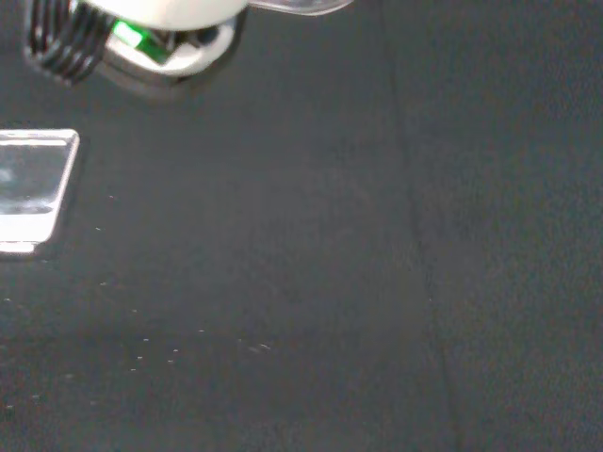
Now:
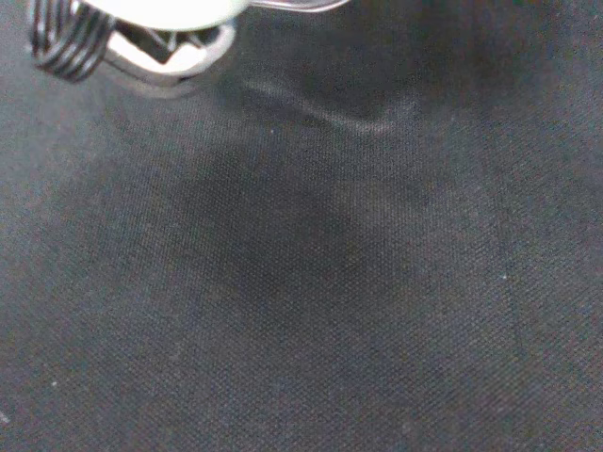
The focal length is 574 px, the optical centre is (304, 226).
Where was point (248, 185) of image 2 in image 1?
[337, 264]
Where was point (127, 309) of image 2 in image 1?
[300, 310]
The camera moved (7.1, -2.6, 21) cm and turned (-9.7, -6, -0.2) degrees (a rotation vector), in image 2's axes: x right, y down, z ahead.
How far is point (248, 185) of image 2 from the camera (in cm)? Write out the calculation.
Same point in image 1: (337, 264)
Lens distortion: small
With the camera's turn undone = (337, 264) rotated by (9.7, 6, 0.2) degrees = (398, 167)
Parallax in x = 398 - 248 = 150 px
Pixels from centre = 398 - 304 = 94 px
Depth = (focal length * move right - pixels from centre * move ahead) / parallax = (574 * 7.1 - 94 * 21) / 150 = (4075.4 - 1974) / 150 = 2101.4 / 150 = 14.0 cm
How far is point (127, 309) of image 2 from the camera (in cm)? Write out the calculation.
Same point in image 1: (300, 310)
Lens distortion: small
With the camera's turn undone = (300, 310) rotated by (9.7, 6, 0.2) degrees = (360, 212)
Parallax in x = 360 - 127 = 233 px
Pixels from centre = 360 - 304 = 56 px
Depth = (focal length * move right - pixels from centre * move ahead) / parallax = (574 * 7.1 - 56 * 21) / 233 = (4075.4 - 1176) / 233 = 2899.4 / 233 = 12.4 cm
